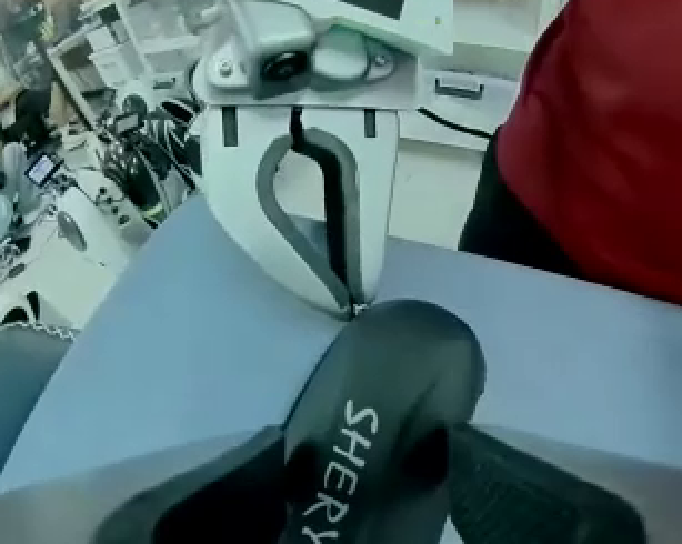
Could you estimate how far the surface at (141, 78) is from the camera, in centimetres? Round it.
That's 161 centimetres.

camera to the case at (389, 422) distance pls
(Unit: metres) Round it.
0.10 metres.

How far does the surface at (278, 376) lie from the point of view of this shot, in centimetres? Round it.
Looks like 18 centimetres.

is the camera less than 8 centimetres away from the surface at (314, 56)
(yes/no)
no

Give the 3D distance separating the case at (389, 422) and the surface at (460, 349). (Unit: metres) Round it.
Straight line: 0.03 metres.

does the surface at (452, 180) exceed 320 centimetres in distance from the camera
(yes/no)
no

